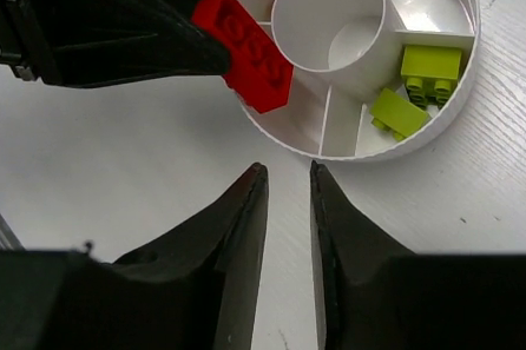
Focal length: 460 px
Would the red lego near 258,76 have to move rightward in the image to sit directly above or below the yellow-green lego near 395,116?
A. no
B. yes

B.

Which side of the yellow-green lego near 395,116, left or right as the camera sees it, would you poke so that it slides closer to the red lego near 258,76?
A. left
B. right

B.

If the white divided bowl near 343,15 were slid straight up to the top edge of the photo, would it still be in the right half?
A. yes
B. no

A.

